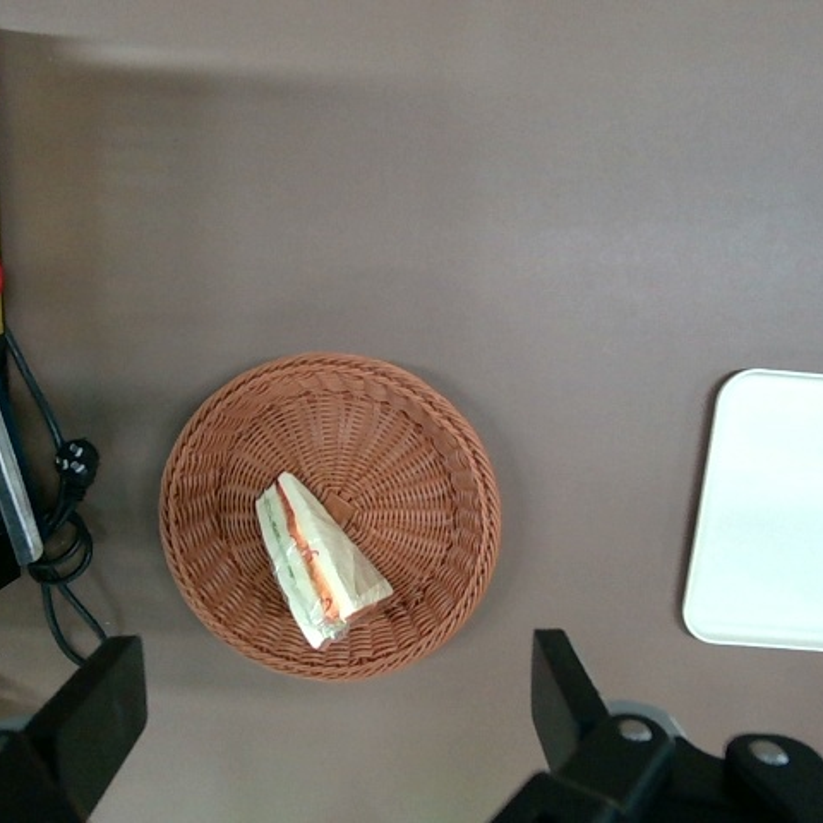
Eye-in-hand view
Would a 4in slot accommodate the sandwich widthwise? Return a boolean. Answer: True
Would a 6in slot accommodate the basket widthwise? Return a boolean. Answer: False
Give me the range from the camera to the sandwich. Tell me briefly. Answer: Looks like 21.3in.
